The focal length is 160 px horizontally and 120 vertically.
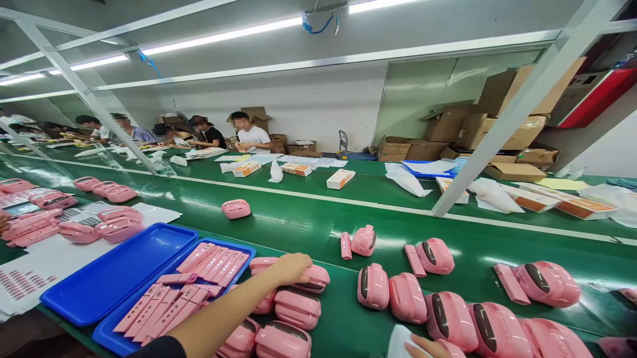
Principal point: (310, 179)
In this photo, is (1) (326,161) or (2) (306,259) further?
(1) (326,161)

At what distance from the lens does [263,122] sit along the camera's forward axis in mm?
3165

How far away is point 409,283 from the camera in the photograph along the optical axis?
0.39 meters

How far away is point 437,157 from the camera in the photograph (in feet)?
8.76

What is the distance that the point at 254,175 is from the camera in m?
1.28

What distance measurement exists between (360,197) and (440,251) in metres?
0.48

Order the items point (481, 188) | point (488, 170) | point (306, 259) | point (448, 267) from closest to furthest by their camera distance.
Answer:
point (306, 259)
point (448, 267)
point (481, 188)
point (488, 170)

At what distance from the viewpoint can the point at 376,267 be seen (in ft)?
1.38

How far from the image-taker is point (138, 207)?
86.3 cm

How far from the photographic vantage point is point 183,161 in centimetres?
152.0

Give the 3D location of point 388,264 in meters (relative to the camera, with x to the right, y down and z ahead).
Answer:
(0.290, 0.420, 0.579)

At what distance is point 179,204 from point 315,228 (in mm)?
824

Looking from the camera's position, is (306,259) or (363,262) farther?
(363,262)

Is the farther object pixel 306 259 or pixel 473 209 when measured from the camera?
pixel 473 209

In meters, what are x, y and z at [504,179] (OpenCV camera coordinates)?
(1.387, -0.002, 1.112)

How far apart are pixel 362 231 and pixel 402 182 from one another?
615 mm

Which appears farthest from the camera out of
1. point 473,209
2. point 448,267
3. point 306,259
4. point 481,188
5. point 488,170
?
point 488,170

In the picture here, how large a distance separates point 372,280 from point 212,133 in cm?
260.6

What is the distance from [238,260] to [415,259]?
23.88 inches

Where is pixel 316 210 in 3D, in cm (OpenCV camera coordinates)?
(3.3, 21.3, 80.9)

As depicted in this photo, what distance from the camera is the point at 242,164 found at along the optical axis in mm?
1252

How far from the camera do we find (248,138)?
1.99 metres

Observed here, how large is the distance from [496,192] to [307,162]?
1.25 m
